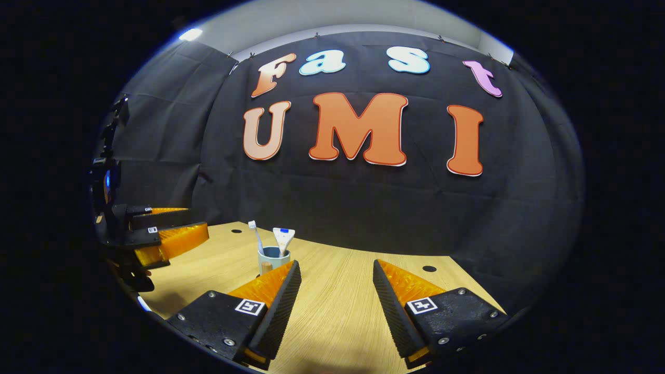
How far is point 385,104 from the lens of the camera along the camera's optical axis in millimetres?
517

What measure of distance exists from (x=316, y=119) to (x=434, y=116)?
0.46m

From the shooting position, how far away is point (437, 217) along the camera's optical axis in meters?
0.51

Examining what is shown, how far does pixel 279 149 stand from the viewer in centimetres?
69.7

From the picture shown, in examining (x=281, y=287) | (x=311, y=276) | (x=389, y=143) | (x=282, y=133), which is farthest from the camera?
(x=282, y=133)

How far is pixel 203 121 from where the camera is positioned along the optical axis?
0.68 metres

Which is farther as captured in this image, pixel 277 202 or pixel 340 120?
pixel 277 202

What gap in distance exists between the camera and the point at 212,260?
1.240 ft

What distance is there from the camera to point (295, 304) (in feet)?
0.91

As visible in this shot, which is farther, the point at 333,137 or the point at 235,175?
the point at 235,175

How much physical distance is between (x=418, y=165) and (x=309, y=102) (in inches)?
20.84

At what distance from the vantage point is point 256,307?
0.06m

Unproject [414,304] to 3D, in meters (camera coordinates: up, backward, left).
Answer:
(-0.069, -0.059, -0.043)

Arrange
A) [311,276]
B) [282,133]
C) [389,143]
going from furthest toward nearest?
[282,133], [389,143], [311,276]

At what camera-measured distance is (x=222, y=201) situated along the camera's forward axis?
2.503 ft

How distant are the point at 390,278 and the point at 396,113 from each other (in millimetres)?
580

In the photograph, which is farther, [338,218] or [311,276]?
[338,218]

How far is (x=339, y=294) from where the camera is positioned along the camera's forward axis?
332 millimetres

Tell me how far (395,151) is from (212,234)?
33.04 inches

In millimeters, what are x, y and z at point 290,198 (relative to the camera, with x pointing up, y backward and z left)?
(-54, -699, 179)

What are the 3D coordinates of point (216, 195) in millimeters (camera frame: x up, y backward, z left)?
(-49, -750, 631)

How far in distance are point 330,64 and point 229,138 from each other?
677mm

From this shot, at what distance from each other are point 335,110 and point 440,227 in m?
0.65
